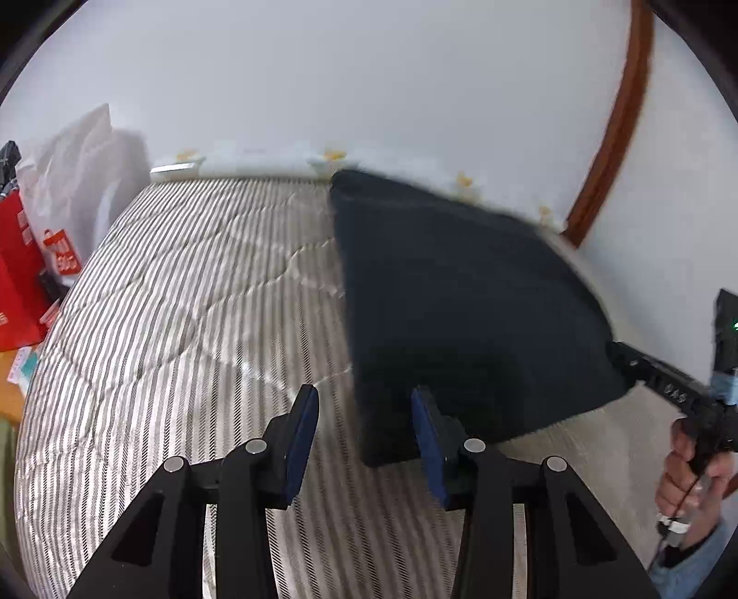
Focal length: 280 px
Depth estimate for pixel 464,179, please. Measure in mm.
465
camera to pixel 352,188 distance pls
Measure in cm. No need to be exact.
29
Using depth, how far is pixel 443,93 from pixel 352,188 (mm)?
293
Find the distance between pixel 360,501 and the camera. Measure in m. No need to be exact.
0.13
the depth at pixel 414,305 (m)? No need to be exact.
0.16
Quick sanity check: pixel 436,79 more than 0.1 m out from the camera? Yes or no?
yes
